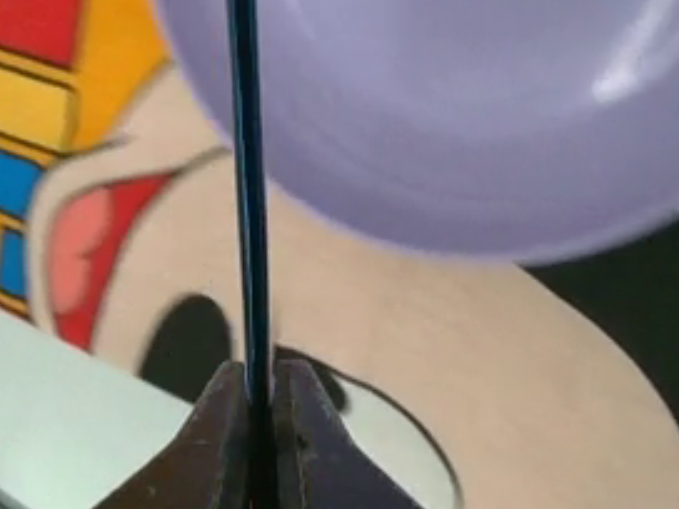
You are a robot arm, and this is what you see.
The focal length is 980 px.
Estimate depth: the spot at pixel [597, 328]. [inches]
10.7 inches
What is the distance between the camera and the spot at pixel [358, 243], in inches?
11.9 inches
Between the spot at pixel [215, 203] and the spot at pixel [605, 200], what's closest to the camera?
The spot at pixel [605, 200]
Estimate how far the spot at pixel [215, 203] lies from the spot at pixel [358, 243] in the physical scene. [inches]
2.2 inches
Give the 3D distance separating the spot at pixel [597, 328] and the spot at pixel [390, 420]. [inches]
2.9 inches
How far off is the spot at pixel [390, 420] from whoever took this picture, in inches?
12.2 inches
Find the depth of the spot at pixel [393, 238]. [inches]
10.6 inches
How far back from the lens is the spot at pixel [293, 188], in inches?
11.1 inches
